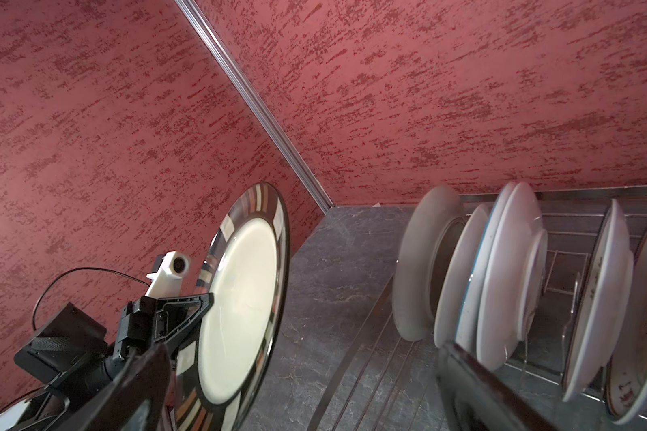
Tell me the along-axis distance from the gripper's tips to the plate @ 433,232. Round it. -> approx. 21 centimetres
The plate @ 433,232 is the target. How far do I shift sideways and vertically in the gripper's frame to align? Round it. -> right 16 centimetres, down 9 centimetres
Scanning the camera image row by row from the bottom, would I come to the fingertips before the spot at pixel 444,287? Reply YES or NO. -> YES
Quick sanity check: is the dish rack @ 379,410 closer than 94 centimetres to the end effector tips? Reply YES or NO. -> YES
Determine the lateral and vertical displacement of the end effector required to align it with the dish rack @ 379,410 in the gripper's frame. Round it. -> right 12 centimetres, down 34 centimetres
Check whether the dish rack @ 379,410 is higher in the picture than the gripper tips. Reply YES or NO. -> NO
